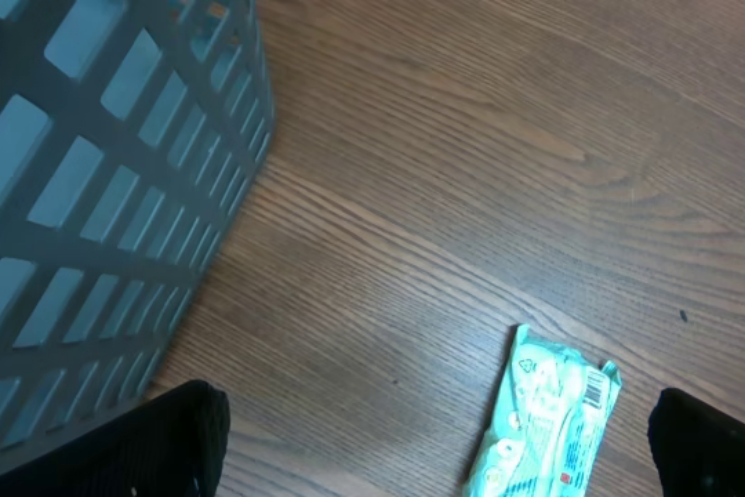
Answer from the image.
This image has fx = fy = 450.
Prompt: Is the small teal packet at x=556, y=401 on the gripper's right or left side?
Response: Right

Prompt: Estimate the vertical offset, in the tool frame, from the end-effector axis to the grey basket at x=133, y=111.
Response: Up 5.0 centimetres

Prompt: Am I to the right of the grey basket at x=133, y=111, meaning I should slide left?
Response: Yes

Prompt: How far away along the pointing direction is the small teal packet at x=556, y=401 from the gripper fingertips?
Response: 14.8 centimetres

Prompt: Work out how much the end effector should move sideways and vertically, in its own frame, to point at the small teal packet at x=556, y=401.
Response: Right 8.1 centimetres / down 14.5 centimetres

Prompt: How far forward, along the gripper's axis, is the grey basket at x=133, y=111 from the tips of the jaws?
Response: 7.5 centimetres

